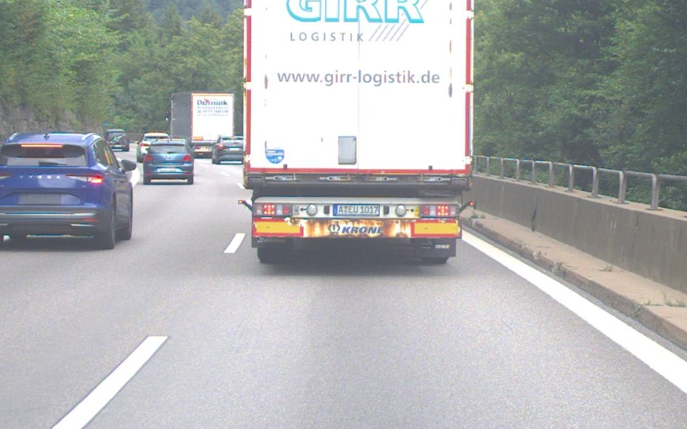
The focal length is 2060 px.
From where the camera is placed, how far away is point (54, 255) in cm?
2705

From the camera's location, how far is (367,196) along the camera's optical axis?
25.8 metres

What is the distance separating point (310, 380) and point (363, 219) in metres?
9.17

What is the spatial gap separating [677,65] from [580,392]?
36.3 m

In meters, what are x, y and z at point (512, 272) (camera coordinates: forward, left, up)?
(24.35, -2.01, -0.68)

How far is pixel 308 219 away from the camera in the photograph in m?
22.5

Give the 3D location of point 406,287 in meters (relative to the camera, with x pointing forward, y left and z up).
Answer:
(21.86, -0.67, -0.77)

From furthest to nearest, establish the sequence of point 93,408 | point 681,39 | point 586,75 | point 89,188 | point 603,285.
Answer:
point 586,75 → point 681,39 → point 89,188 → point 603,285 → point 93,408

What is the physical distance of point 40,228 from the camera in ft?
88.7

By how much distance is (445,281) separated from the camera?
74.4 feet

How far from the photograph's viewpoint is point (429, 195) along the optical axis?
22.6 meters

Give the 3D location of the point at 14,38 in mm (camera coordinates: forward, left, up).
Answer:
(43487, 6940, 3692)

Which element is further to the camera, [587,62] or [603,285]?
[587,62]

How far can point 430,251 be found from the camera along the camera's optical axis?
2399 centimetres

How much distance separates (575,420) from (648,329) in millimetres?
5958

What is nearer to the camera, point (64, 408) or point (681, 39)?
point (64, 408)

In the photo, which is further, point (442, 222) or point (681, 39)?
point (681, 39)

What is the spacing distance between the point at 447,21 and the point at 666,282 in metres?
3.63

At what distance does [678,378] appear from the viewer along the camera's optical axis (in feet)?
44.2

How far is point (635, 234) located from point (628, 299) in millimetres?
4823

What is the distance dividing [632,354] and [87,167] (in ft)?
43.7

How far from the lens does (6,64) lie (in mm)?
41082

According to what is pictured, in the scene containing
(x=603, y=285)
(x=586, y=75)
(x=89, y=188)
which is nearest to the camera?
(x=603, y=285)
